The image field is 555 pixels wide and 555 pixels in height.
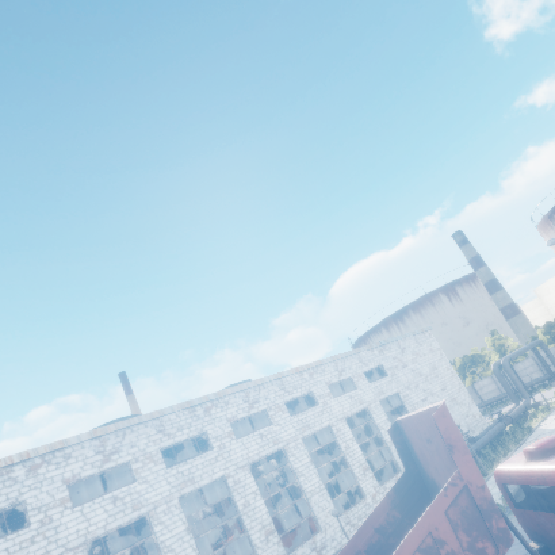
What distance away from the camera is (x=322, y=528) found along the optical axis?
23.6 m

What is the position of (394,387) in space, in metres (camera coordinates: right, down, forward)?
(9.69, 9.43, 34.97)

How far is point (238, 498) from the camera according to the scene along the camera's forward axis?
21924 millimetres

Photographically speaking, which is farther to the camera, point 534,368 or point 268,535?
point 534,368

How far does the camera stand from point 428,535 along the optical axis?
728cm

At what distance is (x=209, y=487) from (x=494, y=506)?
36582mm

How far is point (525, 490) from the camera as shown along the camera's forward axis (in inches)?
408

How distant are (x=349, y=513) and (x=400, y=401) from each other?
1181 centimetres

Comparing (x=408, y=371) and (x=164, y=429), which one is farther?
(x=408, y=371)

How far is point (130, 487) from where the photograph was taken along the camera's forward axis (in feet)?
63.5

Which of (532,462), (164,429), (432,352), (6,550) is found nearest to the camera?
(532,462)

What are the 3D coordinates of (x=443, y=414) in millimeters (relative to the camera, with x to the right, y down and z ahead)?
(3239, 2751, 8191)

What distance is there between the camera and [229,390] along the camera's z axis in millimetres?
25381

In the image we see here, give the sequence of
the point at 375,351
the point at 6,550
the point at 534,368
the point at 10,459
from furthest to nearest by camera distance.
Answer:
1. the point at 534,368
2. the point at 375,351
3. the point at 10,459
4. the point at 6,550

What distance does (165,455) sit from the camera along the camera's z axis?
3653cm

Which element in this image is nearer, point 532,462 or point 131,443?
point 532,462

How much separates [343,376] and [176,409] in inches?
554

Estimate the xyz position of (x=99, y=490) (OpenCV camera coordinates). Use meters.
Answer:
(-14.78, 17.97, 34.44)

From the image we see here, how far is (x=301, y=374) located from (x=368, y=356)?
8.13m

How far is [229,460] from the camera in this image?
22918 mm

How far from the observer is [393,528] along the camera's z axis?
989cm

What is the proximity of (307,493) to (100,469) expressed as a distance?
11940mm

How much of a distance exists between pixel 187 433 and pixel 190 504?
50.8 meters
